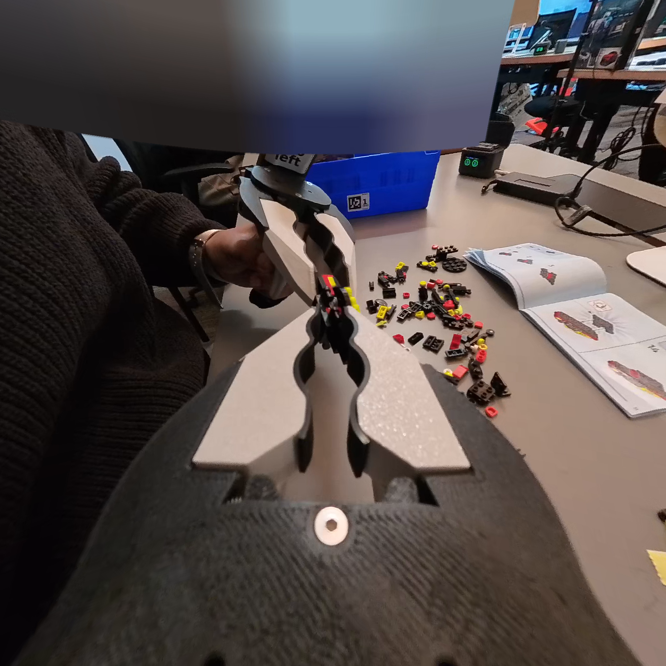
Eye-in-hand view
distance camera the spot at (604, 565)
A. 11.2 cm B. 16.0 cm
B
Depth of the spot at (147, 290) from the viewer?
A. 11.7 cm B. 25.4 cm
B
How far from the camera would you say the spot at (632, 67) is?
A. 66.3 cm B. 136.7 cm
B
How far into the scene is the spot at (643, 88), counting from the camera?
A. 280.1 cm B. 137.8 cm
B
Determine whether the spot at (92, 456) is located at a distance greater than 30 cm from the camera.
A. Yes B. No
B
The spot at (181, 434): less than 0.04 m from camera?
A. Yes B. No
B
